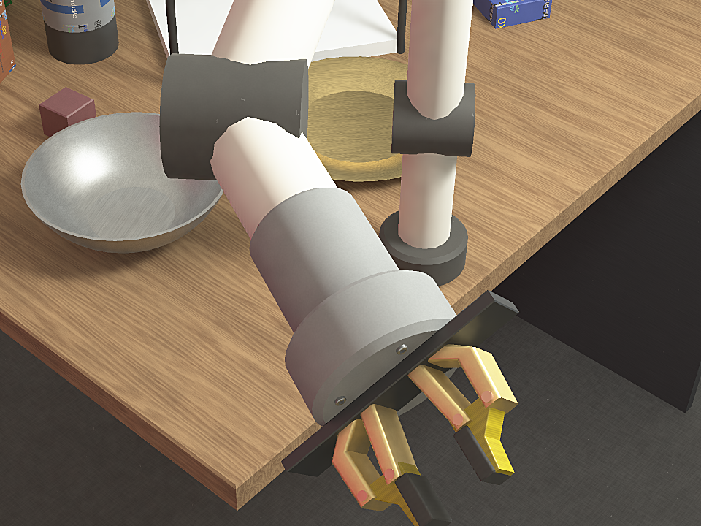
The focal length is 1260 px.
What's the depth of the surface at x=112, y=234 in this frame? Approx. 3.8 ft
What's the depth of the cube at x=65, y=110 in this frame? Approx. 4.0 ft
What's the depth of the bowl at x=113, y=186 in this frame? Approx. 3.9 ft
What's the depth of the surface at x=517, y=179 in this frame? Approx. 4.0 ft
